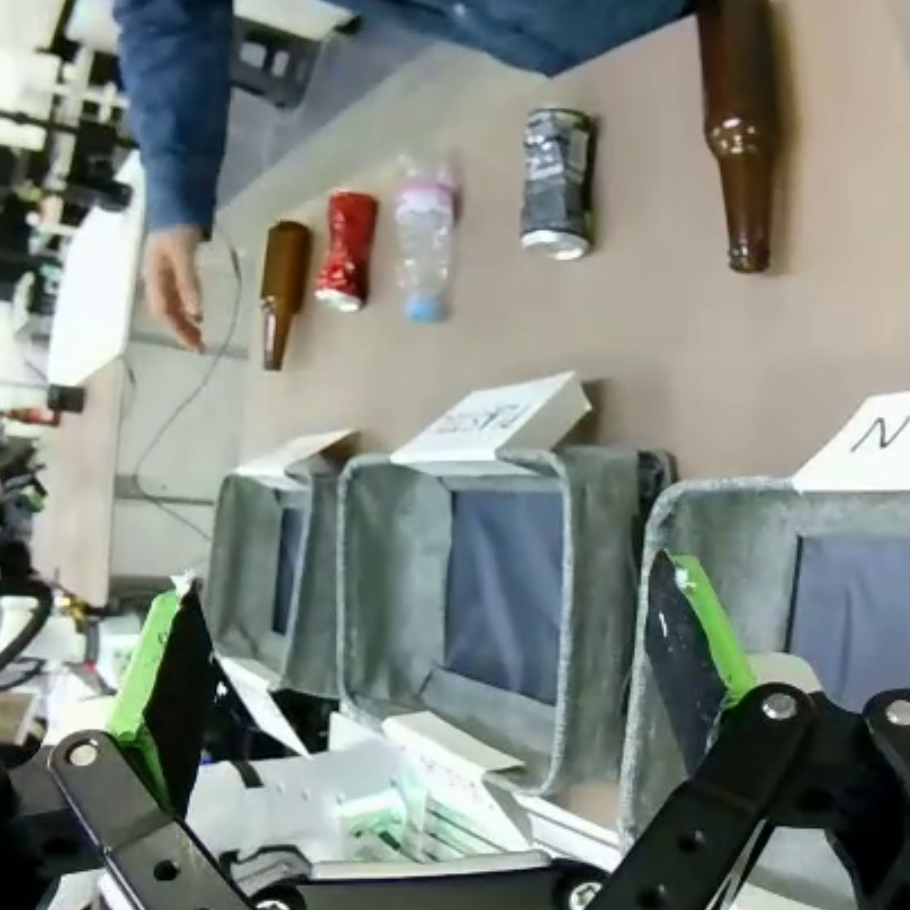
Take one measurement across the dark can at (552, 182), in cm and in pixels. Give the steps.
Actual size ~ 5.1 cm
Opposite edges: (524, 181), (589, 184)
Size in pixels = sqrt((589 - 524)**2 + (184 - 181)**2) = 65 px
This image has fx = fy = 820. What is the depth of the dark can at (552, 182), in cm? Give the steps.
Distance from the camera = focal length * actual size / size in pixels = 820 * 5.1 / 65 = 64.3 cm
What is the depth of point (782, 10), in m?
0.458
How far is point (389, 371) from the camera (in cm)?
84.5
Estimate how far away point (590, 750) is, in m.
0.449
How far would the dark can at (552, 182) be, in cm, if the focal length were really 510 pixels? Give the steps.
Distance from the camera = focal length * actual size / size in pixels = 510 * 5.1 / 65 = 40.0 cm
